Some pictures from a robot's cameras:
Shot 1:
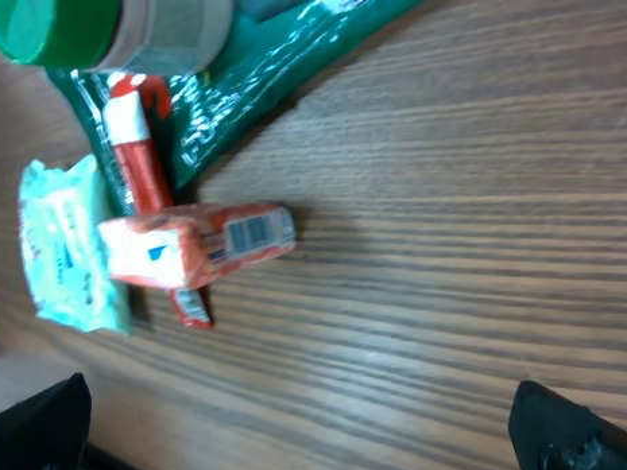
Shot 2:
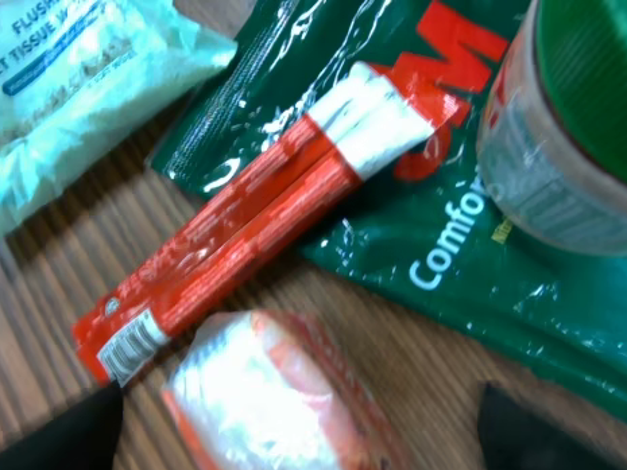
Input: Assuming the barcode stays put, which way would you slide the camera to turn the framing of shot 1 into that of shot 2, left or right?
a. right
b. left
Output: a
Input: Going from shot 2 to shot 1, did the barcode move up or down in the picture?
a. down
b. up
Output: b
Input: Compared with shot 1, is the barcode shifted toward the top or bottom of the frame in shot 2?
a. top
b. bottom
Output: b
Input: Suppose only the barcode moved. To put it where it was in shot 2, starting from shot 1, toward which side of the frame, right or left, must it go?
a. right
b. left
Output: b
